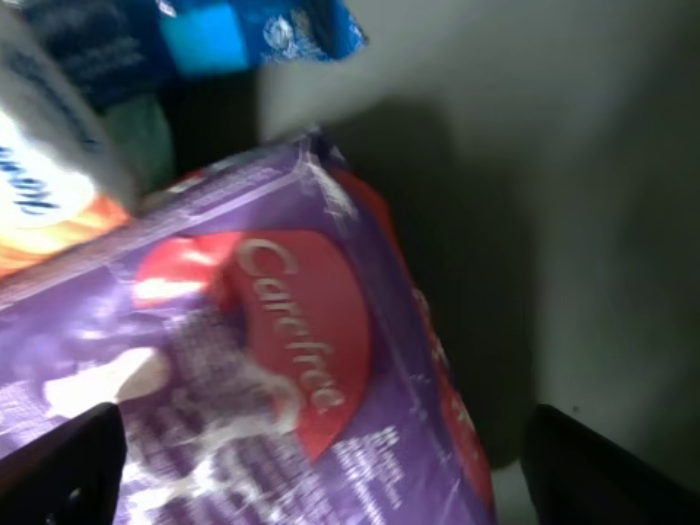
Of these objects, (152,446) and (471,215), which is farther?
(471,215)

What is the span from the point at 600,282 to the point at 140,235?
0.136m

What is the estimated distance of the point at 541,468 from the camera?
0.297ft

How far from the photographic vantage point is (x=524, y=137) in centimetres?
14.4

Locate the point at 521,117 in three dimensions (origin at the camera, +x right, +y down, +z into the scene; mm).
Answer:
(50, -43, 143)

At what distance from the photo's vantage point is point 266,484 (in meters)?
0.105

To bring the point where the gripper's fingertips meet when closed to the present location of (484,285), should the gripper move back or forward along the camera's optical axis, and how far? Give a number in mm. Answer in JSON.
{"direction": "forward", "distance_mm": 61}

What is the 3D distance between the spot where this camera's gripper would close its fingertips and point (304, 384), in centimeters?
1.0

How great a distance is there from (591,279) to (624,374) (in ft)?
0.117

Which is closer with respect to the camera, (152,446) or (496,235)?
(152,446)

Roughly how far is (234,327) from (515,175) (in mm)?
99

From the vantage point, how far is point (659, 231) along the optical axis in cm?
14.9

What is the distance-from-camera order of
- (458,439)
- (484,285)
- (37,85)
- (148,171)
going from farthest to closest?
(484,285) > (148,171) > (458,439) > (37,85)

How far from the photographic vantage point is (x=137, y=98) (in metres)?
0.130

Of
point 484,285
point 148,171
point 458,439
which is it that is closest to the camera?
point 458,439

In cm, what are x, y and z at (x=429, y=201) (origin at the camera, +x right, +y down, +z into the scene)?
(2.5, -1.9, 15.0)

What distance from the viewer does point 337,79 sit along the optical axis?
0.464 feet

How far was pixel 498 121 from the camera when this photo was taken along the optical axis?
0.470ft

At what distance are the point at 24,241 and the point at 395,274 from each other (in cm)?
7.9

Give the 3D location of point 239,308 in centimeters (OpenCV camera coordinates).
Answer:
(-2.2, 0.9, 9.3)

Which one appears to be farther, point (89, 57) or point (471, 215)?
point (471, 215)

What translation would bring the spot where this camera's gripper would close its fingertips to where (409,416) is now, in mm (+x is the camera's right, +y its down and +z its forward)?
(20, -1, 9)

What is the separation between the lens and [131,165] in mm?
122

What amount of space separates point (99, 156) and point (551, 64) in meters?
0.124

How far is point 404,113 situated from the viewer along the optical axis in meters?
0.143

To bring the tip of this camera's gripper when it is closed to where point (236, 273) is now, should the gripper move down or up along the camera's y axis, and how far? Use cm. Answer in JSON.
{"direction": "up", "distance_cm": 3.2}

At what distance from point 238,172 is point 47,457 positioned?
0.059 meters
